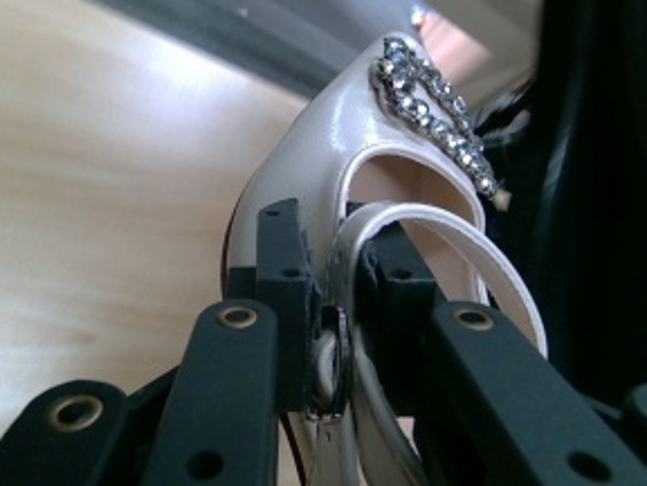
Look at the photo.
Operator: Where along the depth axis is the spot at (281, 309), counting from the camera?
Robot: roughly 7.9 centimetres
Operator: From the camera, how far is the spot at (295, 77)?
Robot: roughly 150.7 centimetres
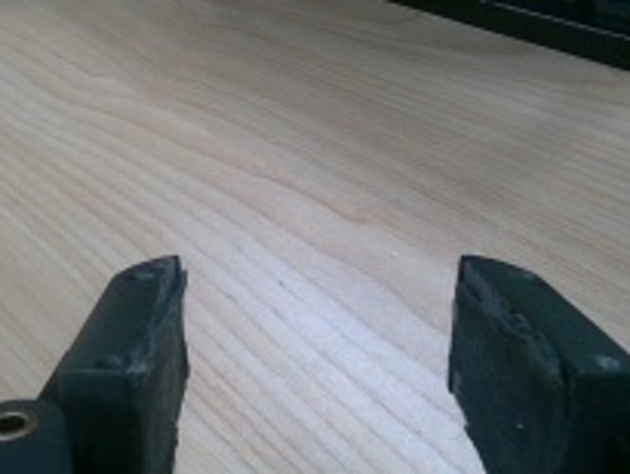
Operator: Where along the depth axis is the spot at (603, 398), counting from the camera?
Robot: roughly 7.2 centimetres
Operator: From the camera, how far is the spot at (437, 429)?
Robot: roughly 17.9 centimetres
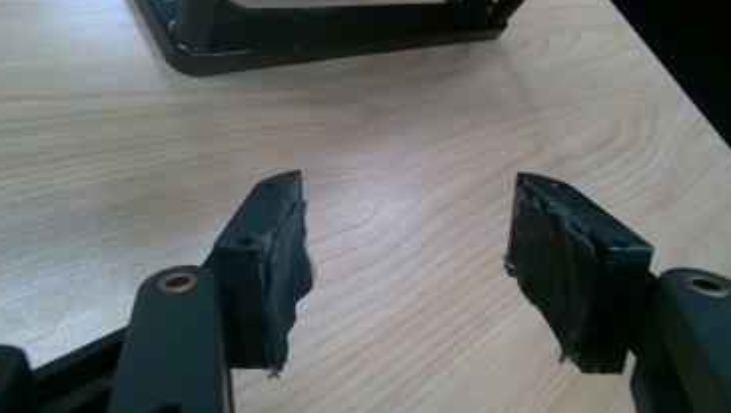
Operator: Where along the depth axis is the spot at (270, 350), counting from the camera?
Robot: roughly 7.9 centimetres
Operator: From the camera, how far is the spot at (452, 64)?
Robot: roughly 30.1 centimetres
